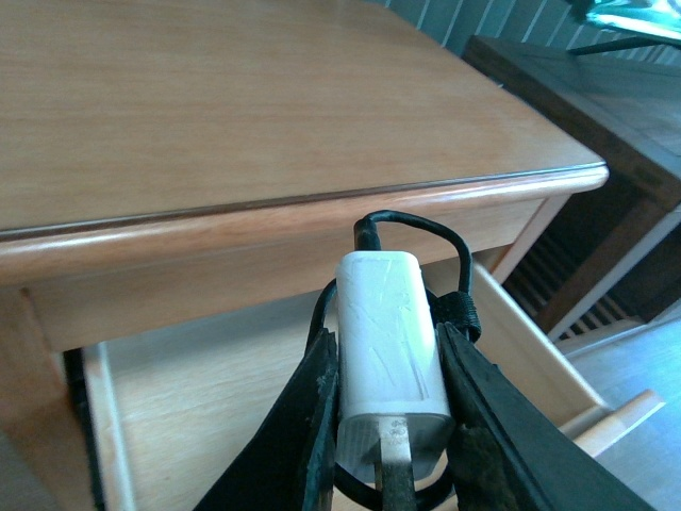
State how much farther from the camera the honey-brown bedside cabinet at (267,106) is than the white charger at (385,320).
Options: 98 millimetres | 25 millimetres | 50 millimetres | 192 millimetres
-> 192 millimetres
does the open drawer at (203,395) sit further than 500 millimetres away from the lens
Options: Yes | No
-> No
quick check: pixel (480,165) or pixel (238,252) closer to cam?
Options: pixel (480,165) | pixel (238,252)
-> pixel (238,252)
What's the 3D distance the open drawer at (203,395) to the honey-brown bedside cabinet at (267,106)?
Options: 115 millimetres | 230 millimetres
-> 230 millimetres
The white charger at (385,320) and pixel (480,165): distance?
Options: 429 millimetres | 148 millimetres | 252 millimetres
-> 252 millimetres
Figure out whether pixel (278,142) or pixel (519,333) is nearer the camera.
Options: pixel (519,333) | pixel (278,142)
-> pixel (278,142)
